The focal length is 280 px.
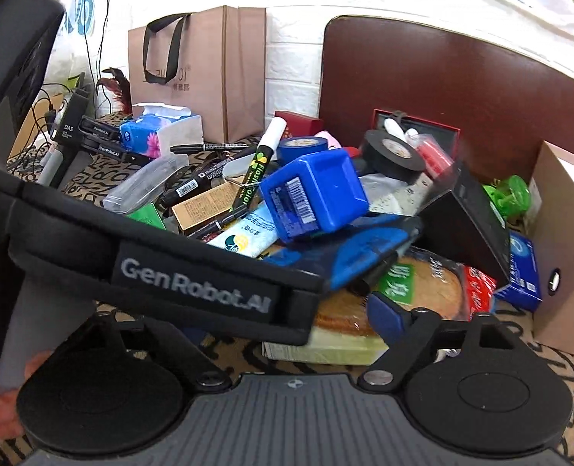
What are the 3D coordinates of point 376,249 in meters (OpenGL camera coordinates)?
(0.055, -0.011, -0.170)

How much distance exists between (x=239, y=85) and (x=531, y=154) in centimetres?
48.8

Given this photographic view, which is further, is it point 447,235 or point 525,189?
point 525,189

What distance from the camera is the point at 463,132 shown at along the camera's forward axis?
0.342 metres

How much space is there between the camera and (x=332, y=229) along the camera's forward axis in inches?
7.12

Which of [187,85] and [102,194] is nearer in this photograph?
[102,194]

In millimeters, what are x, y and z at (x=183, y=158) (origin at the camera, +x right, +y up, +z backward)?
(-150, 107, -383)

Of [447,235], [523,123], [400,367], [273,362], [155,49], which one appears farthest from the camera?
[155,49]

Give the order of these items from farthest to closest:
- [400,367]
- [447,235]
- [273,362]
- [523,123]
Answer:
[523,123], [447,235], [273,362], [400,367]

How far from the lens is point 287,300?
0.081 m

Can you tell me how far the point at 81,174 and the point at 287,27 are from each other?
455mm

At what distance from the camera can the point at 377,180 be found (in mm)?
274

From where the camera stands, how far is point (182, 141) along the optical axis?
0.446 m

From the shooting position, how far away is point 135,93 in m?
0.526

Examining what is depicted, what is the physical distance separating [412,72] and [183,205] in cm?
36.3

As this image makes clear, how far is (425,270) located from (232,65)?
1.391ft

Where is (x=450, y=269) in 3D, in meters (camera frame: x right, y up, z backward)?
(0.121, -0.028, -0.185)

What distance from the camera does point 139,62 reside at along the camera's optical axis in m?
0.472

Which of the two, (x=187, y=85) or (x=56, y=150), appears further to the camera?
(x=187, y=85)

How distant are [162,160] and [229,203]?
0.164 m

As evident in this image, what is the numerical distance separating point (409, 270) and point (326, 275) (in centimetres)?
7.1

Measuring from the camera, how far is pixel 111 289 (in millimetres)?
55

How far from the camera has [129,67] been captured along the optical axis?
0.497 meters
